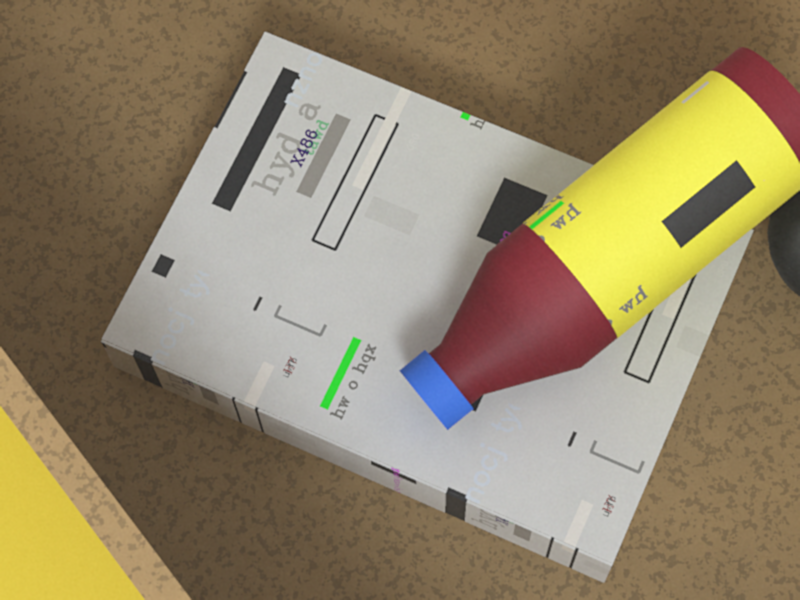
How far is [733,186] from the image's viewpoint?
0.71 meters

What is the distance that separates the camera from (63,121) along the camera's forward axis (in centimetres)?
84.0

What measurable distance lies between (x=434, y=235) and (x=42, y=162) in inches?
7.17

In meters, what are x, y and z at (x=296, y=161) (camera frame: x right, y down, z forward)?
(-0.043, -0.058, 0.794)

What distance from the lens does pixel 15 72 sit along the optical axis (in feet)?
2.78

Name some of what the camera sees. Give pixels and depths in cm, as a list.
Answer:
- bottle (621, 237): 71.2 cm

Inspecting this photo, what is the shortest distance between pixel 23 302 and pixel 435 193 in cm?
18.3

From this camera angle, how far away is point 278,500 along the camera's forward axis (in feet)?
2.56

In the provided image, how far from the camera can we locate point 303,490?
78.3 centimetres

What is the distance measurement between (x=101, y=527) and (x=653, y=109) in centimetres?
34.7

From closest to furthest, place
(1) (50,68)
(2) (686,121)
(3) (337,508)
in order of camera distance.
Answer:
(2) (686,121) → (3) (337,508) → (1) (50,68)

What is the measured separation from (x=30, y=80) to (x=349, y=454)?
0.764 feet

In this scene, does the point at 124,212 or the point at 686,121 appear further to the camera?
the point at 124,212

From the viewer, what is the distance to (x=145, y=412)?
795 mm

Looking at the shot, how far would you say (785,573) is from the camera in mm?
768

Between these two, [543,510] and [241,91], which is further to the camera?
[241,91]

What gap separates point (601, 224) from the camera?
0.71 metres

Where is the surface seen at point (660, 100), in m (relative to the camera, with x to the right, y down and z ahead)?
(0.115, -0.088, 0.839)
